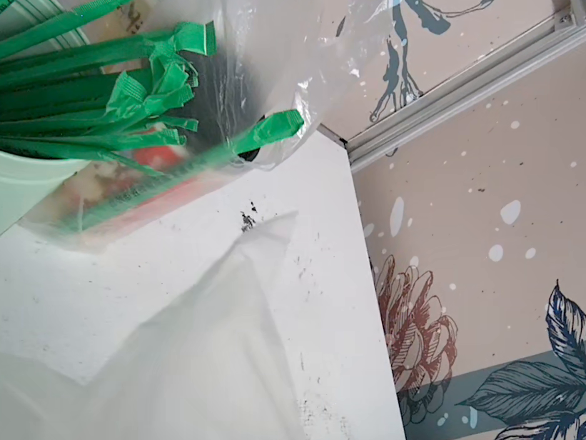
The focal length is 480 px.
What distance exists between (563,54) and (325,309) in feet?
1.659

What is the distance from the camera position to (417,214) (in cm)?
82.1

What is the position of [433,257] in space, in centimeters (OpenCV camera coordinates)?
(23.5, 5.9, 77.8)

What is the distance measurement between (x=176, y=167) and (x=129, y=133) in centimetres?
7.9

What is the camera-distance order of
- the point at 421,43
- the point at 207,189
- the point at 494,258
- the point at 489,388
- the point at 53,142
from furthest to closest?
the point at 421,43 > the point at 494,258 > the point at 489,388 > the point at 207,189 > the point at 53,142

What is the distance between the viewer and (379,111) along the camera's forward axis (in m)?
0.866

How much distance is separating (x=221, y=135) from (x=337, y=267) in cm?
45.5

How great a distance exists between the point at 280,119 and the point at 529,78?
0.632 metres

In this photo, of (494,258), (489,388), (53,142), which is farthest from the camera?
(494,258)

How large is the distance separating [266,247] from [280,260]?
0.093 feet

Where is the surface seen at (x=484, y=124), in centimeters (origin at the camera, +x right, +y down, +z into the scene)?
(31.3, -14.2, 78.0)

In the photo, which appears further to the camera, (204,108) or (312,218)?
(312,218)

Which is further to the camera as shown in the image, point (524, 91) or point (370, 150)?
point (370, 150)

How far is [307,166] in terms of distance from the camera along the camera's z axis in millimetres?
752

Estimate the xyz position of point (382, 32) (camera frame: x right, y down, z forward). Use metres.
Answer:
(0.060, -0.112, 0.327)

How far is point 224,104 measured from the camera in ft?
0.896

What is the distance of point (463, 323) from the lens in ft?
2.334

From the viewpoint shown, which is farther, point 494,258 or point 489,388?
point 494,258

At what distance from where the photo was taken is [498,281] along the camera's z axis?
27.11 inches

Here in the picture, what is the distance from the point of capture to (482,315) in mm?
694

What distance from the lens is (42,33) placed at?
0.274 metres

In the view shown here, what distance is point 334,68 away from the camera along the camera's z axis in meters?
0.292

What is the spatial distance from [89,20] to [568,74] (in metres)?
0.679
